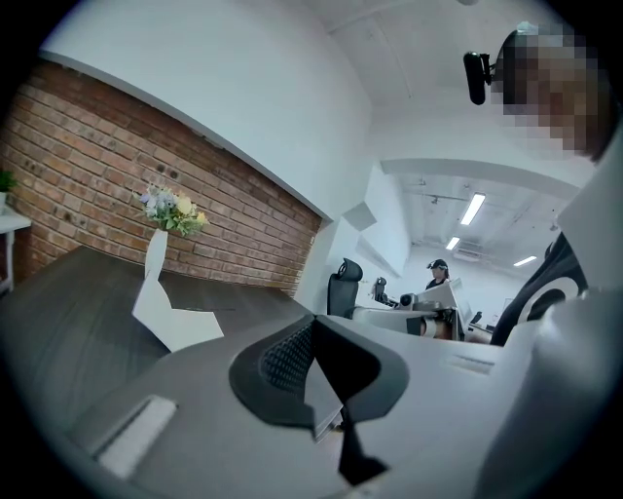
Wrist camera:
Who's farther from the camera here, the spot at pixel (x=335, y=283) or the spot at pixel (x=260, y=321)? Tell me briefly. My answer is the spot at pixel (x=335, y=283).
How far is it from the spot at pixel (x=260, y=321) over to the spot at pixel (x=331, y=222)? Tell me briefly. 35.5 inches
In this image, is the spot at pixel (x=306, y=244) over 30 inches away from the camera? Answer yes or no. yes
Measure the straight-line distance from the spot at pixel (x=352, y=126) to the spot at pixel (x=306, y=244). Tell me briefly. It's about 45.9 inches.
